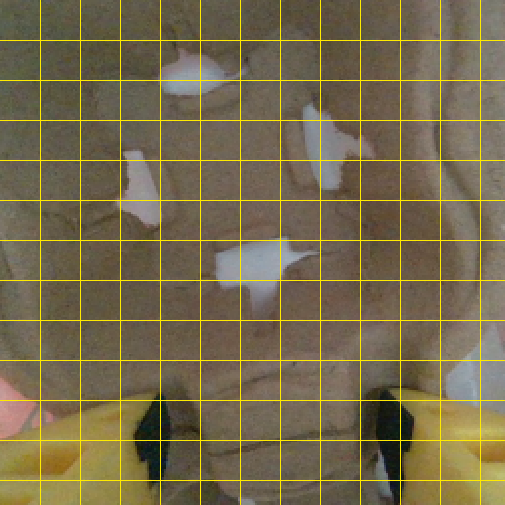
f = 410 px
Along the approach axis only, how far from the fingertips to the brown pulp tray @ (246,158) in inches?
1.5 inches.
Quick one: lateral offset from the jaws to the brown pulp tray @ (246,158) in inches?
Left by 0.3 inches.
